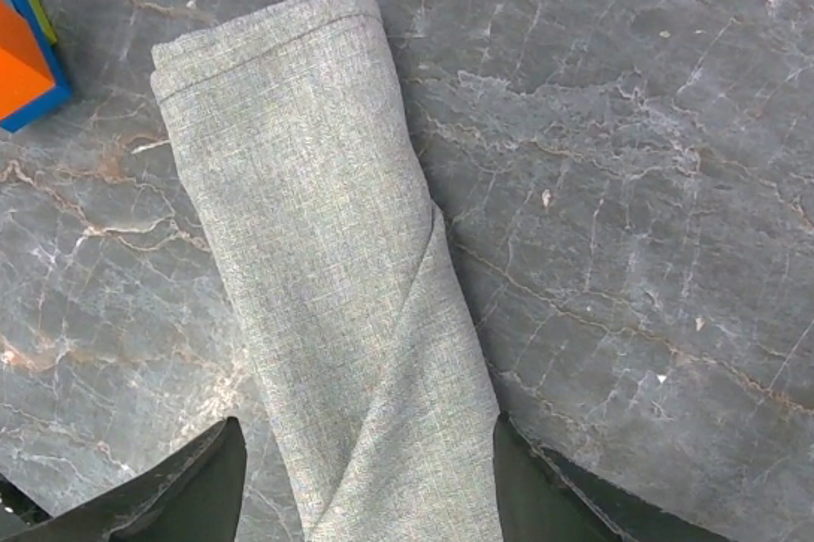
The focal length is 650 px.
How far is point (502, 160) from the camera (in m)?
0.248
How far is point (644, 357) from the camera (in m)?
0.239
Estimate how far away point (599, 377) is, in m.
0.241
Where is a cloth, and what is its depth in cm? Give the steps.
Pixel: (274, 85)
Opposite edges: (265, 397), (473, 333)
Apparent size = sqrt((473 - 265)^2 + (397 - 333)^2) = 218 px
True size: about 7.9 cm
Distance from the camera = focal length * true size / apparent size = 650 * 7.9 / 218 = 23.6 cm
